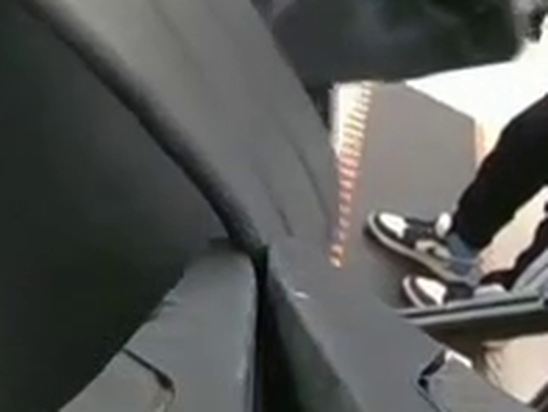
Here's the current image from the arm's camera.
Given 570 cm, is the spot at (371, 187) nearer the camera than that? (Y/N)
Y

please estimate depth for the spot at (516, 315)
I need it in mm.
587 mm

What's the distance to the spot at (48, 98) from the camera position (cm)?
13.9 cm

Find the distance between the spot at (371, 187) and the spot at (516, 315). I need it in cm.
206.6 cm

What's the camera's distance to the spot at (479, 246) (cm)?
228.8 cm

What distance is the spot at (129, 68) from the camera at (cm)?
10.6 cm

